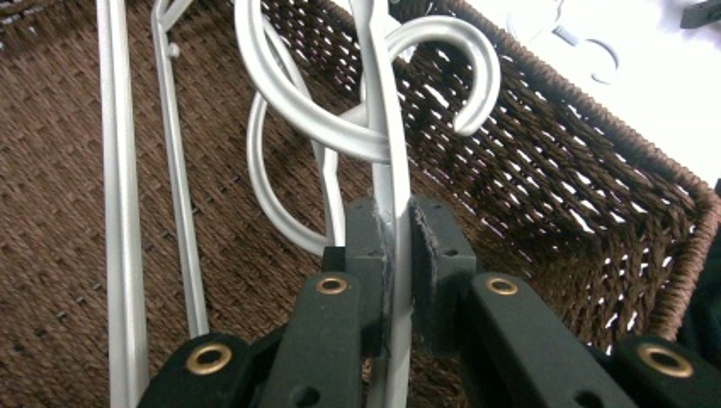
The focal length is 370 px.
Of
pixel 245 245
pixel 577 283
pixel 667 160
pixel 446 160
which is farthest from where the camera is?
pixel 446 160

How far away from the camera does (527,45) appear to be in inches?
13.99

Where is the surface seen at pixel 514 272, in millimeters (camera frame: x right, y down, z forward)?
(103, 46, 243)

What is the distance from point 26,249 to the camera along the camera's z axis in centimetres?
19.5

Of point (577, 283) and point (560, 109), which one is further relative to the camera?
point (577, 283)

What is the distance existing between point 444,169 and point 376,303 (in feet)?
0.605

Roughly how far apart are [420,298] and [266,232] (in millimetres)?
158

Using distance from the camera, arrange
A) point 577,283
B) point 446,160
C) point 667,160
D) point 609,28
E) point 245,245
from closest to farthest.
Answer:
1. point 667,160
2. point 577,283
3. point 245,245
4. point 446,160
5. point 609,28

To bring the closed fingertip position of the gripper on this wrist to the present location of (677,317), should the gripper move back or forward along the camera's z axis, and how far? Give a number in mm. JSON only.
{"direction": "forward", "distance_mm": 26}

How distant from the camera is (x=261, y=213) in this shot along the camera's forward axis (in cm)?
22.8

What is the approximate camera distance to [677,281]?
14.4cm

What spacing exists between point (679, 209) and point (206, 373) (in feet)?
0.628

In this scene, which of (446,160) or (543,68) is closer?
(543,68)

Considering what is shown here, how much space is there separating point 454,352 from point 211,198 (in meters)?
0.188

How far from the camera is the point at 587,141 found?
0.169 meters

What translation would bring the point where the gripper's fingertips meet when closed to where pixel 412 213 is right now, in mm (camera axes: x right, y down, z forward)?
(2, -4, -22)

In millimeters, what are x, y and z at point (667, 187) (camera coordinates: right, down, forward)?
(132, -7, 156)

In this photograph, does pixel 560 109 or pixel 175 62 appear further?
pixel 175 62

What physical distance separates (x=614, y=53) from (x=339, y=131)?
40.5cm

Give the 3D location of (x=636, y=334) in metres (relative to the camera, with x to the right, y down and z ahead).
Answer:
(0.109, 0.051, 0.143)

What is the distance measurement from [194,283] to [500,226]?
0.194 metres

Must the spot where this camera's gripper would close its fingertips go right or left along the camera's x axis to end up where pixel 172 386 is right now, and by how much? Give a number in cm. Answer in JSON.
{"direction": "left", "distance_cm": 3.7}

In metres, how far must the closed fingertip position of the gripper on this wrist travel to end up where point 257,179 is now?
0.111

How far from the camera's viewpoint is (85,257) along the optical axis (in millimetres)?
199

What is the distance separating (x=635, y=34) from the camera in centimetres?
39.7

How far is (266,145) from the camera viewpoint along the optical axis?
247 millimetres

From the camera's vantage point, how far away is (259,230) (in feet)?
0.736
